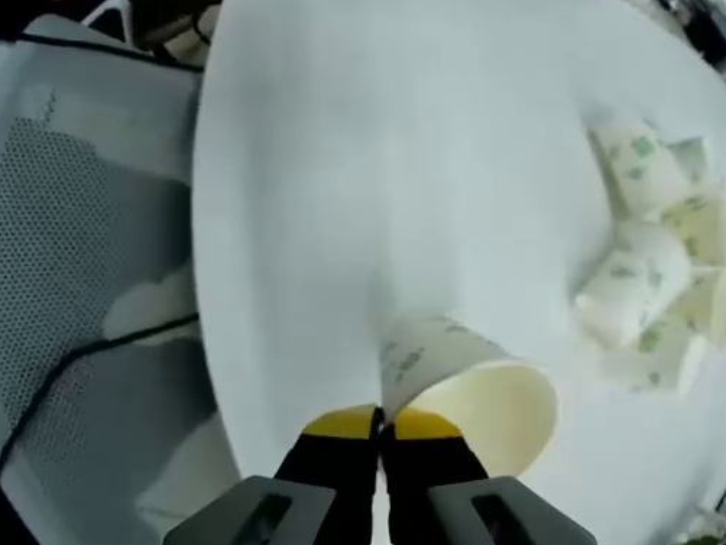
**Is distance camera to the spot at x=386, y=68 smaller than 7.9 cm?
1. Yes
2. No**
2

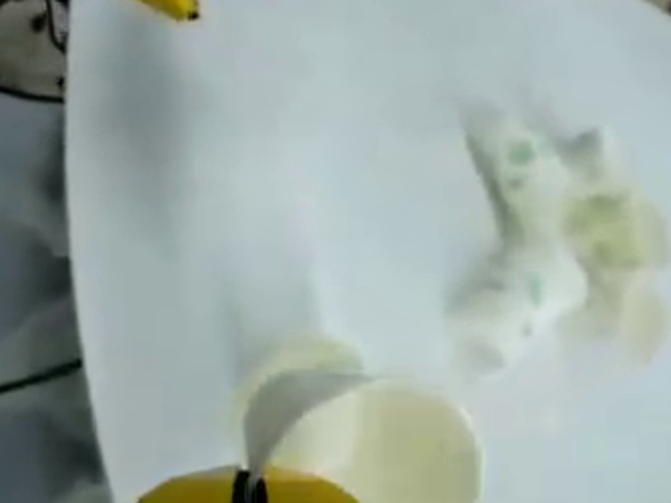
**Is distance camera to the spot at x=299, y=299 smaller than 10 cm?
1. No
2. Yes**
1

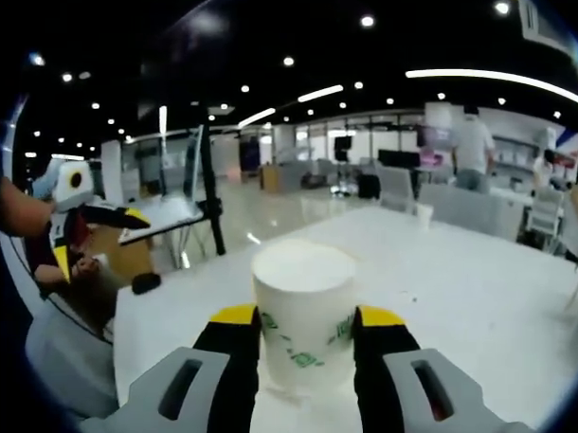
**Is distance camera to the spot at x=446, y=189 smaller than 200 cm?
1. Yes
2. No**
1

